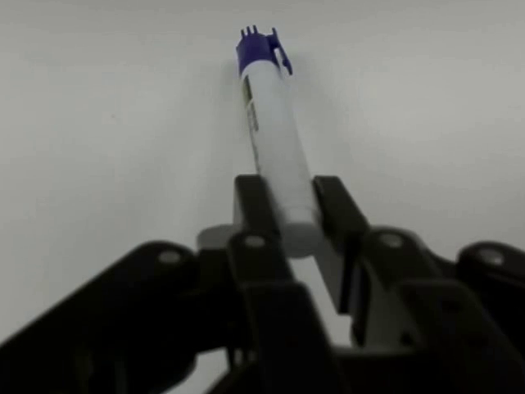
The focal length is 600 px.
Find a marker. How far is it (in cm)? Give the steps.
Position in the image: (280, 159)
Edge pixels: (252, 146), (298, 137)
Apparent size = √((298 - 252)² + (146 - 137)²) = 47 px
Actual size ≈ 1.4 cm
Depth = focal length · actual size / apparent size = 600 · 1.4 / 47 = 17.9 cm
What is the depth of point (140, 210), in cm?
25.8
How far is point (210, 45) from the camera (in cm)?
27.6
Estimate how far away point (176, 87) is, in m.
0.272
